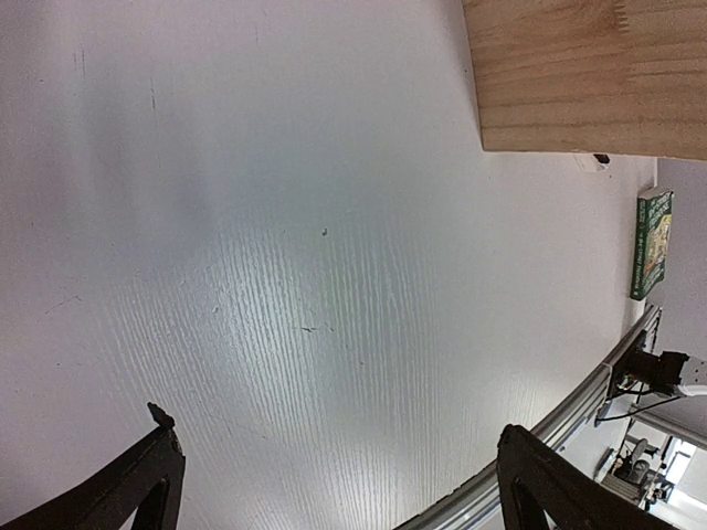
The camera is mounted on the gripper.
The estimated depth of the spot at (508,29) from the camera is 0.22 m.
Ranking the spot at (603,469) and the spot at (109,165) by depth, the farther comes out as the spot at (603,469).
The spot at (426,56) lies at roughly 0.24 m from the camera.
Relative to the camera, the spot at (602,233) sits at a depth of 0.44 m.
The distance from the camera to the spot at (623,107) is 0.17 m.
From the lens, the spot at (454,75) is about 0.26 m away.
